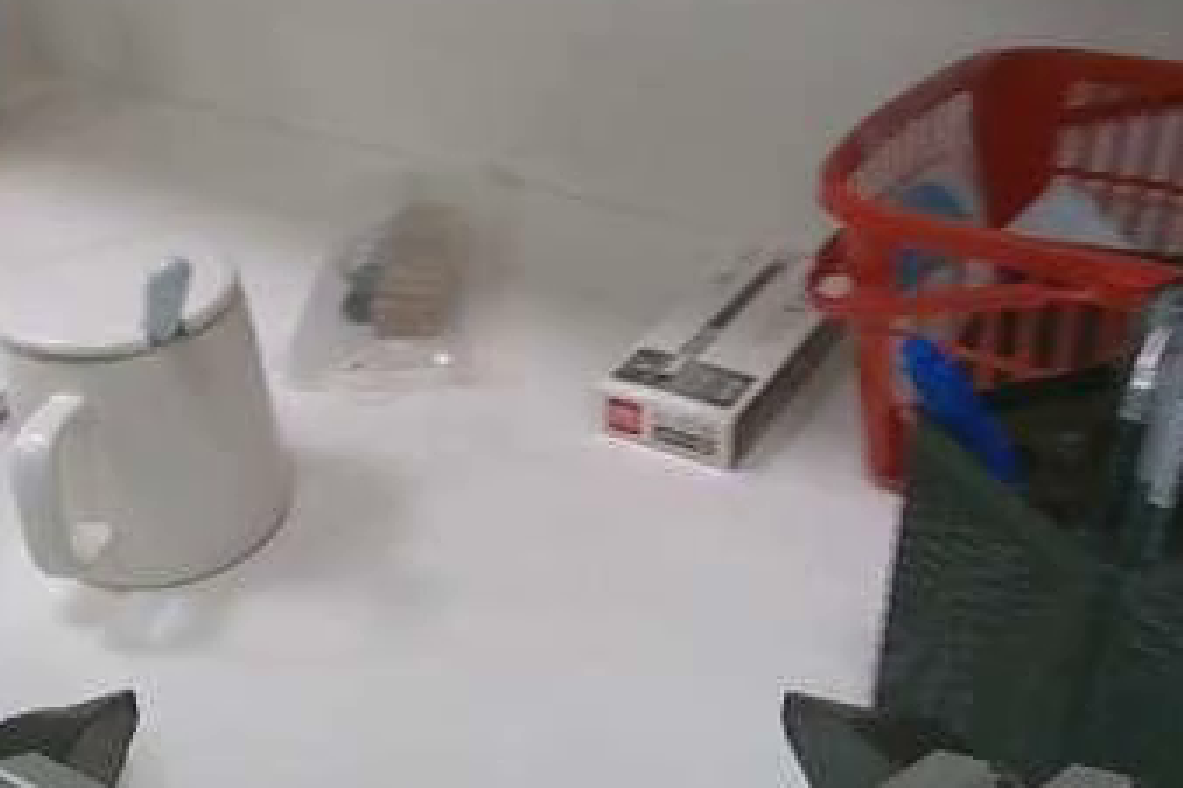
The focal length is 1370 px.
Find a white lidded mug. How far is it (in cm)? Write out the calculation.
Location: (141, 450)
Endpoints: (90, 256), (183, 583)
Size in the image = √((183 - 90)² + (583 - 256)²) = 340 px
Real size ≈ 11.8 cm
Depth = focal length × real size / size in the image = 1370 × 11.8 / 340 = 47.5 cm
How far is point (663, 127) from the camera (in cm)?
66.6
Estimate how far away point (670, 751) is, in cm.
39.1
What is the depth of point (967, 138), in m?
0.520
